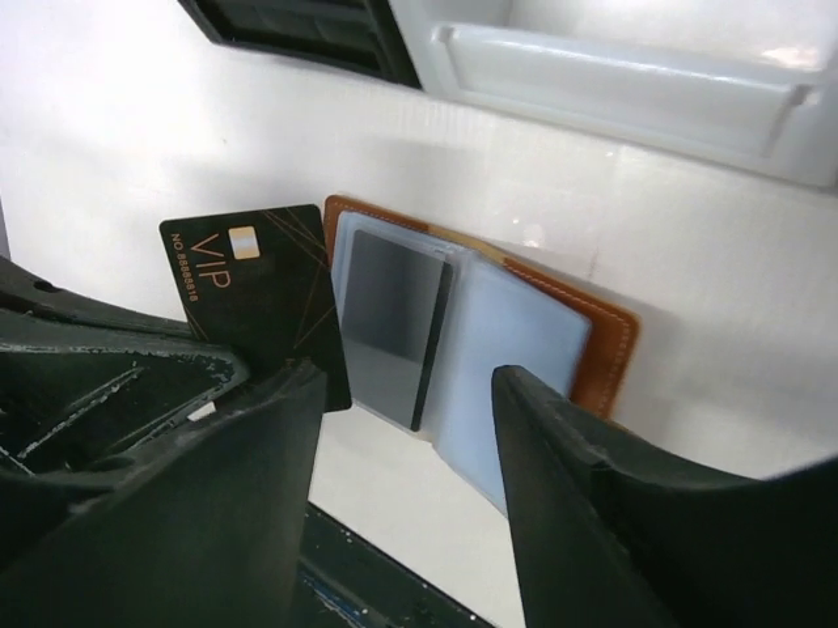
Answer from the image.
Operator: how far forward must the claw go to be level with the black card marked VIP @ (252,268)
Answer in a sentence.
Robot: Ignoring sideways offset, the black card marked VIP @ (252,268) is ahead of the fingertips along the gripper's pointing direction by 4.4 cm.
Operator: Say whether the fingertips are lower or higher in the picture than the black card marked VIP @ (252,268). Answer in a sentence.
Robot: The fingertips are lower in the picture.
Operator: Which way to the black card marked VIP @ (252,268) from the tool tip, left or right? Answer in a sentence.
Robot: Compared with the jaws, the black card marked VIP @ (252,268) is off to the left.
